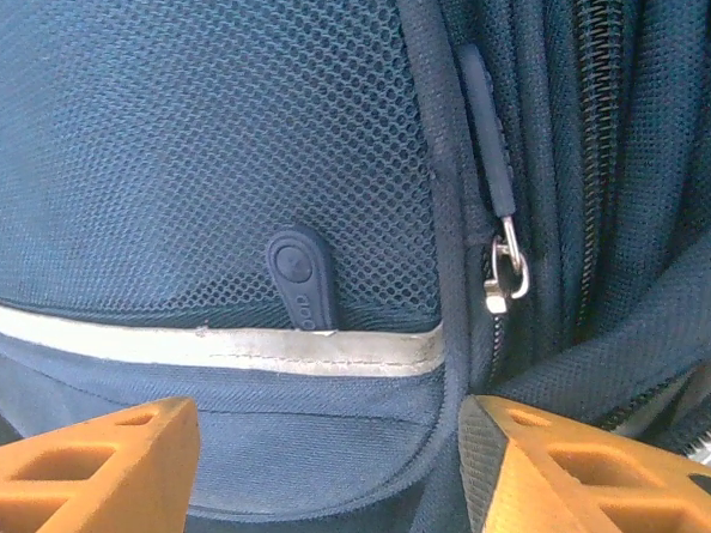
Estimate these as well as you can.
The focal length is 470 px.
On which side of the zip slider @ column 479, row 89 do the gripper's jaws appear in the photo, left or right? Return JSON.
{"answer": "left"}
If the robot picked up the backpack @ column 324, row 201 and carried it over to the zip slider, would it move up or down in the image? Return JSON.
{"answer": "up"}
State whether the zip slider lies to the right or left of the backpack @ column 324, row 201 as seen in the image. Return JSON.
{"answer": "right"}
